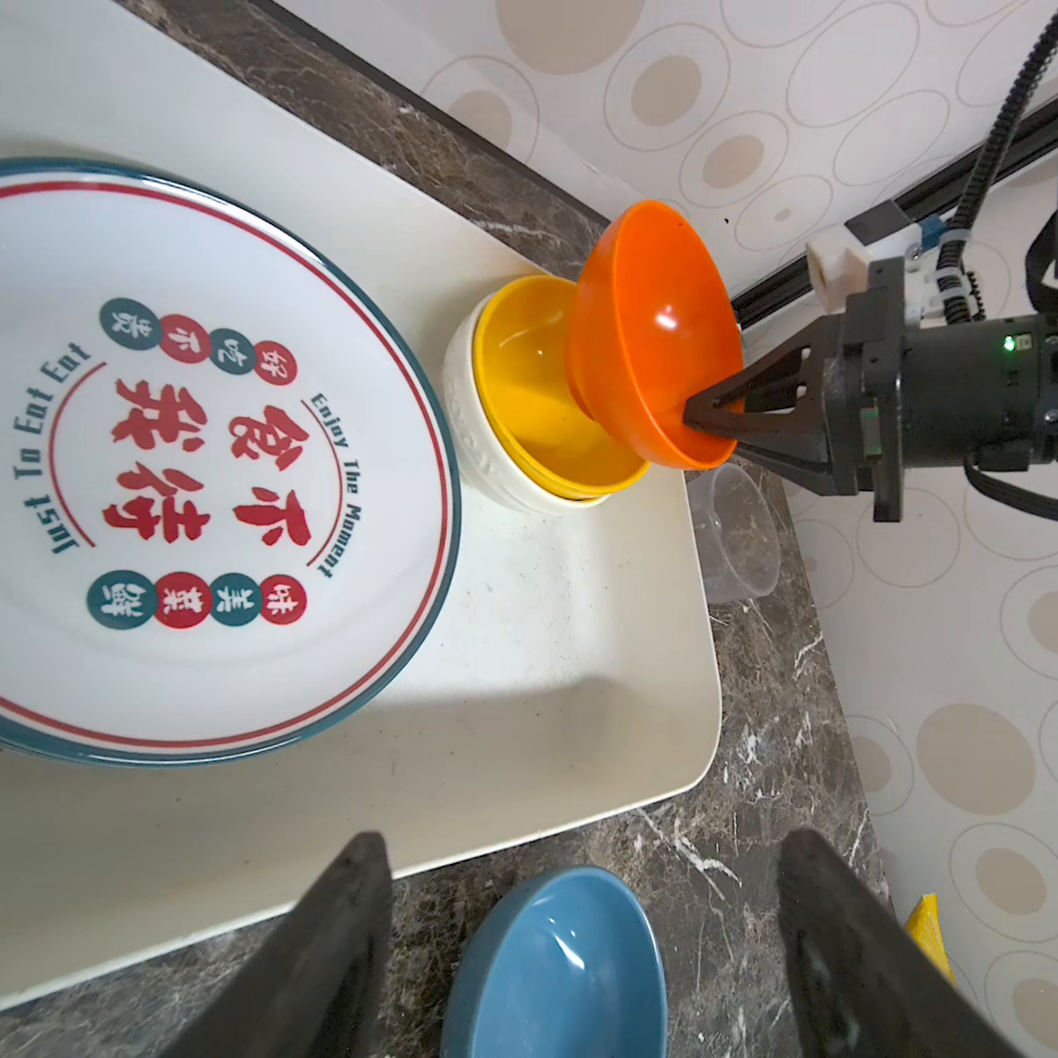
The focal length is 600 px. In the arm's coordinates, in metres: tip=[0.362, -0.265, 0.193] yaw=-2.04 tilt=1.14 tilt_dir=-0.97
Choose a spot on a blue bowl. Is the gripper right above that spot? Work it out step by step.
Blue bowl: at (558, 989)
Where the gripper would land: (207, 860)
Gap right in the image ≈ 0.170 m
Gap up in the image ≈ -0.056 m
Image right, in the arm's axes = (cos(yaw), sin(yaw)) = (cos(-2.04), sin(-2.04)) = (-0.452, -0.892)
Image up, in the arm's axes = (-sin(yaw), cos(yaw)) = (0.892, -0.452)
Move = gap right × image right + gap up × image up = 0.170 × (-0.452, -0.892) + (-0.056) × (0.892, -0.452) = (-0.127, -0.126) m
New position = tip + move = (0.362, -0.265) + (-0.127, -0.126) = (0.235, -0.391) m
Length of the move = √((-0.127)² + (-0.126)²) = 0.179 m
Lined up (within 0.02 m)? 0.179 ≥ 0.02, so no
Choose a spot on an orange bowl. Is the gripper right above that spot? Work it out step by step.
Orange bowl: at (652, 343)
Where the gripper would land: (207, 860)
Gap right in the image ≈ 0.119 m
Gap up in the image ≈ 0.217 m
Image right, in the arm's axes = (cos(yaw), sin(yaw)) = (cos(-2.04), sin(-2.04)) = (-0.452, -0.892)
Image up, in the arm's axes = (-sin(yaw), cos(yaw)) = (0.892, -0.452)
Move = gap right × image right + gap up × image up = 0.119 × (-0.452, -0.892) + 0.217 × (0.892, -0.452) = (0.140, -0.204) m
New position = tip + move = (0.362, -0.265) + (0.140, -0.204) = (0.502, -0.469) m
Length of the move = √(0.140² + (-0.204)²) = 0.247 m
Lined up (within 0.02 m)? 0.247 ≥ 0.02, so no
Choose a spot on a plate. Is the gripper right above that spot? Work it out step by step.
Plate: at (106, 494)
Where the gripper would land: (207, 860)
Gap right in the image ≈ -0.060 m
Gap up in the image ≈ 0.103 m
Image right, in the arm's axes = (cos(yaw), sin(yaw)) = (cos(-2.04), sin(-2.04)) = (-0.452, -0.892)
Image up, in the arm's axes = (-sin(yaw), cos(yaw)) = (0.892, -0.452)
Move = gap right × image right + gap up × image up = -0.060 × (-0.452, -0.892) + 0.103 × (0.892, -0.452) = (0.119, 0.007) m
New position = tip + move = (0.362, -0.265) + (0.119, 0.007) = (0.481, -0.258) m
Length of the move = √(0.119² + 0.007²) = 0.119 m
Lined up (within 0.02 m)? 0.119 ≥ 0.02, so no
